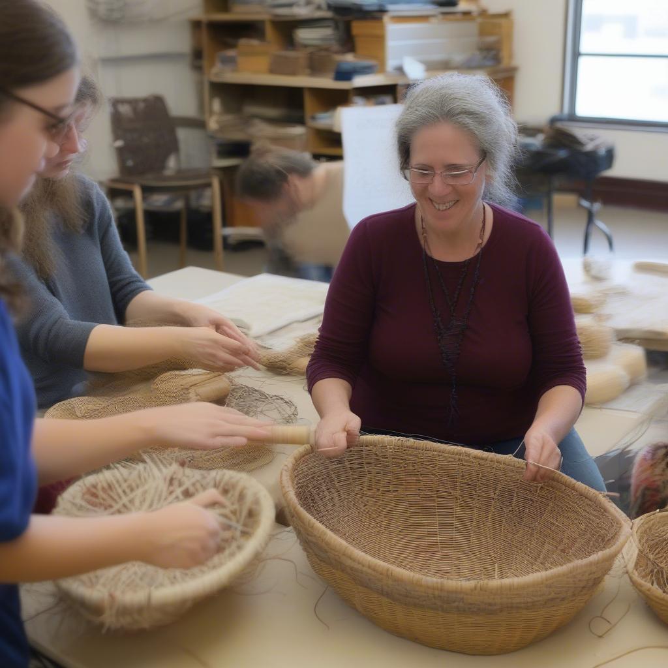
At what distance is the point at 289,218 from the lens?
2.93 meters

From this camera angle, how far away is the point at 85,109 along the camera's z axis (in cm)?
155

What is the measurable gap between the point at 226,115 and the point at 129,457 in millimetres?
4274

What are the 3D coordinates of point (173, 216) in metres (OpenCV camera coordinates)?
(-1.12, -0.82, 5.74)

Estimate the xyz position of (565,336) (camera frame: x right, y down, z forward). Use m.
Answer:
(0.43, 0.00, 1.53)

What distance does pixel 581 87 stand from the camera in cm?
590

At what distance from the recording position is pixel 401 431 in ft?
5.36

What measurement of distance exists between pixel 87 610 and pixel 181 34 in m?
5.21

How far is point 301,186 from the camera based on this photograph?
2.87 metres

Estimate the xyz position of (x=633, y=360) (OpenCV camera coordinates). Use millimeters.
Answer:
(762, 67, 2096)

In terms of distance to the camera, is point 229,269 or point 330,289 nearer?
point 330,289

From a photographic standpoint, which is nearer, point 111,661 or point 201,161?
point 111,661

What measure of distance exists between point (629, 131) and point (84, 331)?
506cm

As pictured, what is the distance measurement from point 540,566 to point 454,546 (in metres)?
0.15

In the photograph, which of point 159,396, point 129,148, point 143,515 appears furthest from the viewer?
point 129,148

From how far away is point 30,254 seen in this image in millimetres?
1672

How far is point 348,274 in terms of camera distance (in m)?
1.59

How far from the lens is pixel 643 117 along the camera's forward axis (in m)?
5.79

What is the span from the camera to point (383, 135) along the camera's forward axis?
124 inches

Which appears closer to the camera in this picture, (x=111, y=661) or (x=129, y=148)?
(x=111, y=661)

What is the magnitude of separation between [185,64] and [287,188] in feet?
10.7

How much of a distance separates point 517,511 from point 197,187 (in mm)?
3814

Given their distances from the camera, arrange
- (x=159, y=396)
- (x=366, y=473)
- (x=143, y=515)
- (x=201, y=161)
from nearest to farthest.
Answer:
1. (x=143, y=515)
2. (x=366, y=473)
3. (x=159, y=396)
4. (x=201, y=161)
